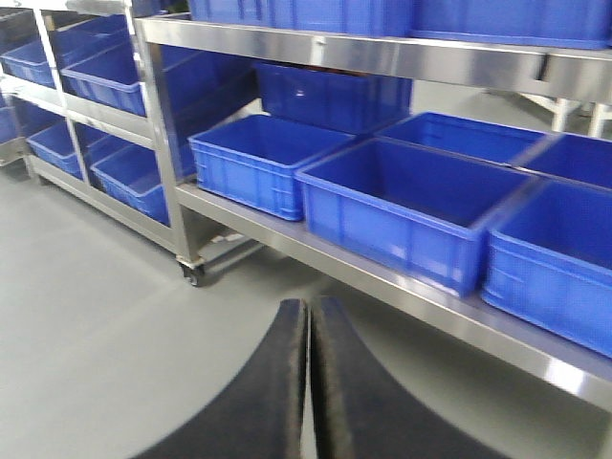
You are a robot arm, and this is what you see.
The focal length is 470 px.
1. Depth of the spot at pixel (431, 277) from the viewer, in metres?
1.001 m
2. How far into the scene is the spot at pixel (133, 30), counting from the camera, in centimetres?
132.1 cm
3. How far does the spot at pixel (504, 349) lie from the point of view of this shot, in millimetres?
880 mm
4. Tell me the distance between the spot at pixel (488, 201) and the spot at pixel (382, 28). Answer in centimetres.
54.2 cm
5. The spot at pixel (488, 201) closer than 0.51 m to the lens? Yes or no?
No
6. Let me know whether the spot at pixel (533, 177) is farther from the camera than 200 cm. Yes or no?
No
